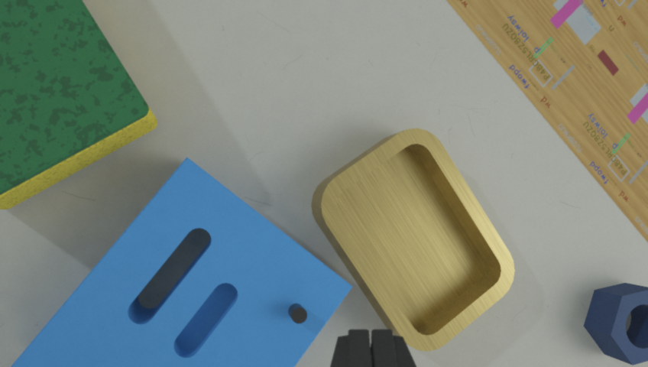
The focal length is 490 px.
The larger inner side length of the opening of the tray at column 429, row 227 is 0.070 meters.
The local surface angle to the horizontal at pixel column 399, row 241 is 0°.
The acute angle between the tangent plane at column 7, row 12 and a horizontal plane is 0°.
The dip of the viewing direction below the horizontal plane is 77°.
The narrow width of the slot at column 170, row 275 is 0.009 meters.
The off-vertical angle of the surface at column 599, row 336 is 0°.
